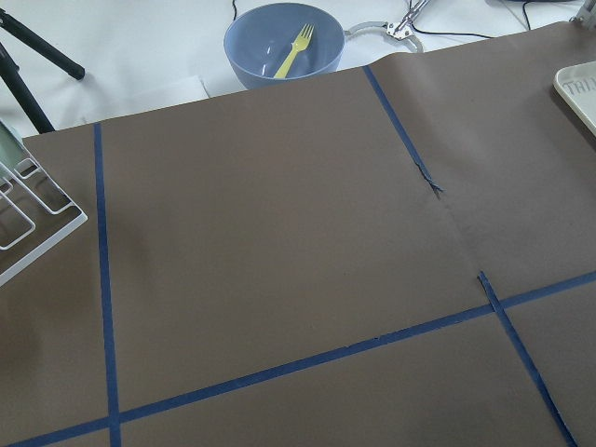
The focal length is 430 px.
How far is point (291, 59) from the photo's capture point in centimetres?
74.8

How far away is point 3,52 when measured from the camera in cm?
62.9

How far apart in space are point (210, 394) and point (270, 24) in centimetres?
61.1

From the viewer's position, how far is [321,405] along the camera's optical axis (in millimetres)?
411

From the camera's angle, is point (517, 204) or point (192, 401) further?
point (517, 204)

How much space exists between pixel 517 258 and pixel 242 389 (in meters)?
0.330

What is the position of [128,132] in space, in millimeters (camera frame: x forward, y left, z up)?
(590, 231, 127)

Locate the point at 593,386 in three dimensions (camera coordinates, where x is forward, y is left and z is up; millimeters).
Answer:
(414, -284, -155)

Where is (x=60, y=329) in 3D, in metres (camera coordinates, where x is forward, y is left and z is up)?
(0.453, 0.250, -0.108)

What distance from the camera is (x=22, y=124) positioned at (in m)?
0.720

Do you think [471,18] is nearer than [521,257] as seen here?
No

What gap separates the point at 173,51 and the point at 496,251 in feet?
2.231

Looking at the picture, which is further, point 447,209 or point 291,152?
point 291,152

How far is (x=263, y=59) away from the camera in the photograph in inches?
29.69

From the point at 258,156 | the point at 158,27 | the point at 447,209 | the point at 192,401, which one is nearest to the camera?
the point at 192,401

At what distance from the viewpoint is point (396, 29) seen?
2.747ft

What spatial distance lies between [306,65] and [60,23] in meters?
0.535

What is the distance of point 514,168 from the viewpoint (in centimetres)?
54.9

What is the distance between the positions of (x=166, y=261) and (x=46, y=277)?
0.134m

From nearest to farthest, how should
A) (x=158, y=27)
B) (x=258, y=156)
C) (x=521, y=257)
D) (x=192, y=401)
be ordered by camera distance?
(x=192, y=401)
(x=521, y=257)
(x=258, y=156)
(x=158, y=27)

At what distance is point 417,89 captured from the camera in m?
0.621

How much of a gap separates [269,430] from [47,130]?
0.571m

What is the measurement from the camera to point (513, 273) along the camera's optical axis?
0.476 meters
